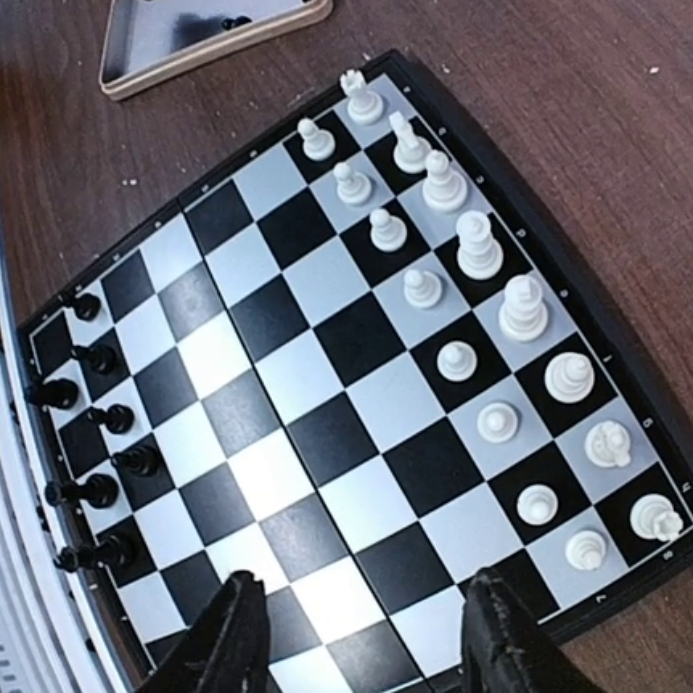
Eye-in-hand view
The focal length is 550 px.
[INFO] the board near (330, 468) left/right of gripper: left
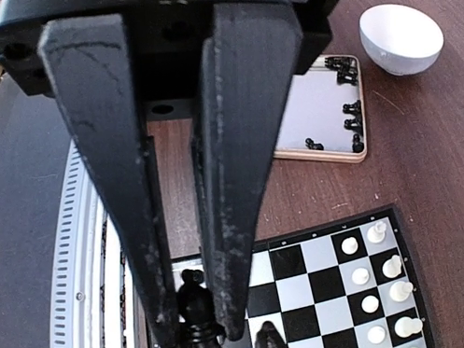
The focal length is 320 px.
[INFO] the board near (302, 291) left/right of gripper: right
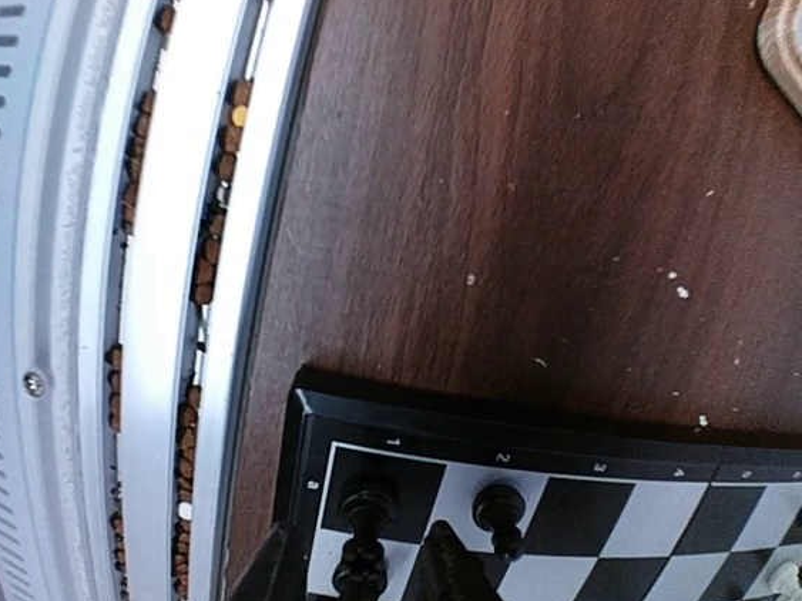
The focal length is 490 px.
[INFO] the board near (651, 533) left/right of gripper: right
